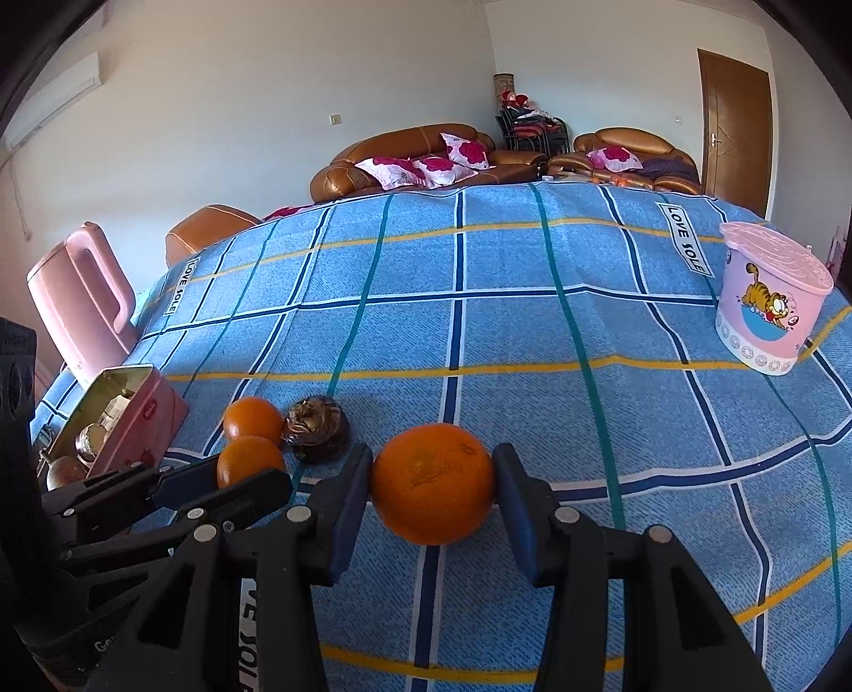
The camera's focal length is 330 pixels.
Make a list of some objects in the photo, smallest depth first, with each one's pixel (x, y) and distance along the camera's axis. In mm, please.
brown leather sofa: [211, 224], 949 mm
pink floral pillow: [391, 173], 1926 mm
brown leather sofa: [341, 179], 1996 mm
pink floral pillow: [437, 171], 2102 mm
brown leather sofa: [646, 145], 2162 mm
pink floral pillow: [615, 159], 2193 mm
pink floral pillow: [467, 153], 2430 mm

